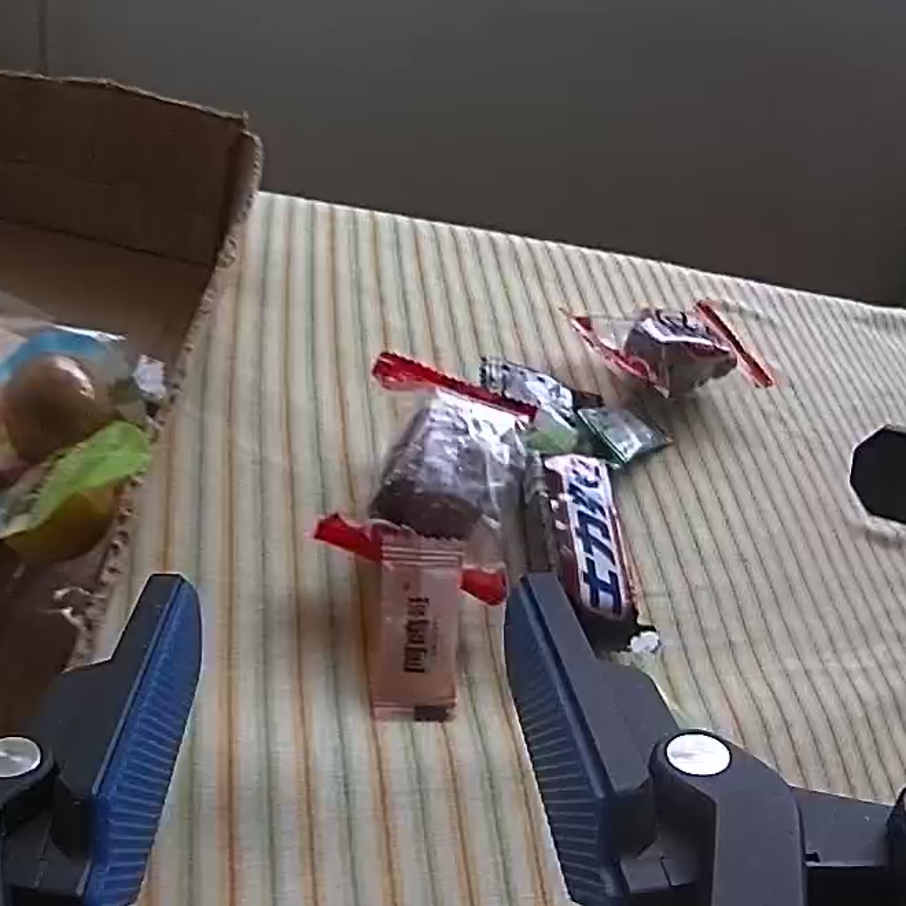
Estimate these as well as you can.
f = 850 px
> If this image were a map with north pointing up, which of the round brown snack near (51, 402) or the pink sachet near (415, 647) would lie further north?
A) the pink sachet
B) the round brown snack
B)
> Suppose the image is rotated 180 degrees. Which of the pink sachet near (415, 647) or the round brown snack near (51, 402) would end up nearer the bottom edge?
A) the round brown snack
B) the pink sachet
A)
> If the camera had to face away from the round brown snack near (51, 402), which way would it rotate, right or left?
A) left
B) right
B)
> To keep the part of the cardboard box near (41, 139) in the shot while discarding one half, right or left, which half goes?
A) right
B) left
A)
